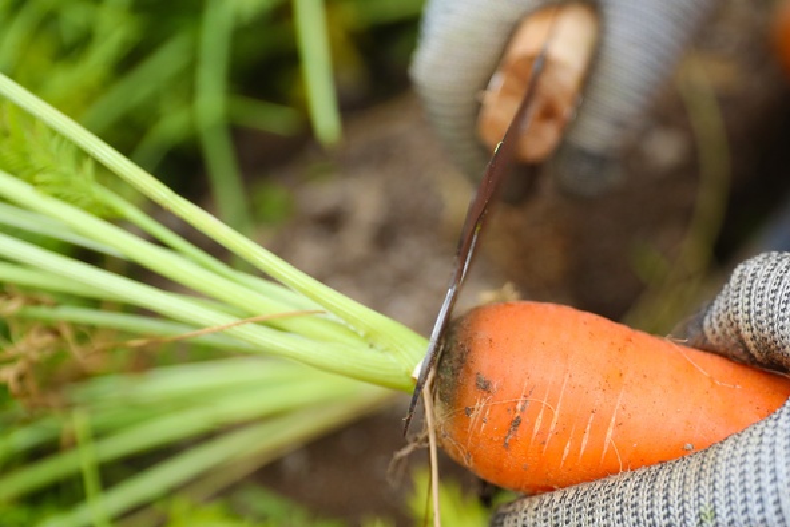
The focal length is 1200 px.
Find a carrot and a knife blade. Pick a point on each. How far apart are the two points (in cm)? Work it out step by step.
Carrot: pixel (582, 397), depth ~ 37.8 cm
Knife blade: pixel (476, 226), depth ~ 34.4 cm
Offset across the image ~ 6.1 cm
Depth offset = 37.8 - 34.4 = 3.4 cm
Distance = sqrt(offset across the image**2 + depth offset**2) = sqrt(6.1**2 + 3.4**2) = 7.0 cm
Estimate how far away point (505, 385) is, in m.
0.376
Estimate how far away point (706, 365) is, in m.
0.380
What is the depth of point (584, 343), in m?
0.380
